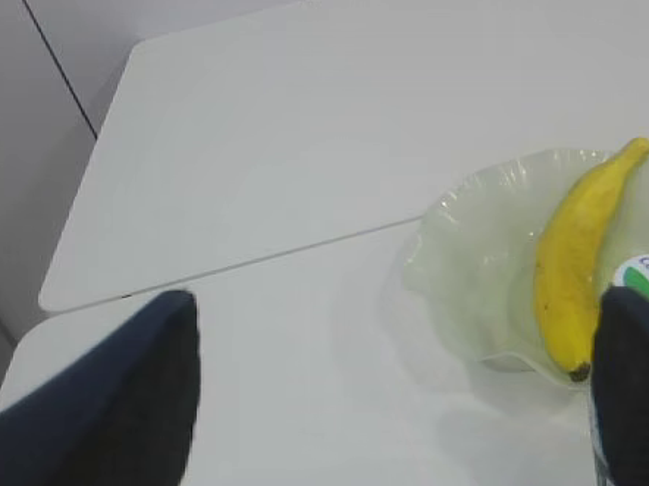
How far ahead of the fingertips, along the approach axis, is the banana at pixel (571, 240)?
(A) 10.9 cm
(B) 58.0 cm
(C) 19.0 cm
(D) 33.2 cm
D
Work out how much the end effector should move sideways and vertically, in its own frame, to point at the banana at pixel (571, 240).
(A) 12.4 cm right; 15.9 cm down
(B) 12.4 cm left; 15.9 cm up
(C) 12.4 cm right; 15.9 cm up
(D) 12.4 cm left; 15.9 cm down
A
